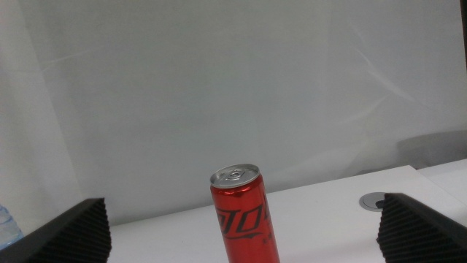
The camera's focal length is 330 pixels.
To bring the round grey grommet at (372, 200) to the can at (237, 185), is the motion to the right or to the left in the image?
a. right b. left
b
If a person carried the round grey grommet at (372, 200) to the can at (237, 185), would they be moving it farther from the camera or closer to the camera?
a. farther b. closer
b
